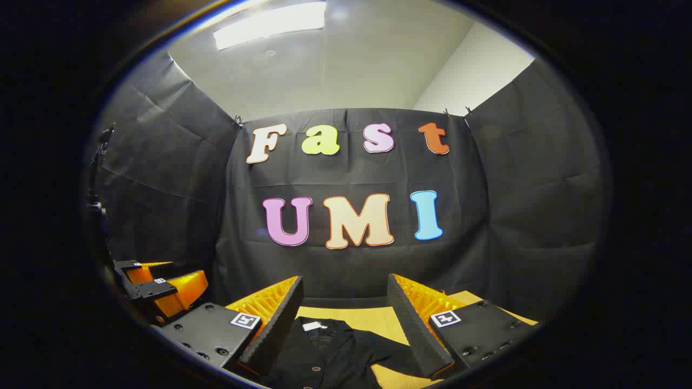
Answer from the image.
- the spot at (356, 191) distance to camera: 93cm
- the spot at (318, 96) vs the spot at (436, 202) nearer camera: The spot at (436, 202)
- the spot at (325, 292) depth (from camera): 86cm
- distance from camera to the spot at (332, 133): 104cm
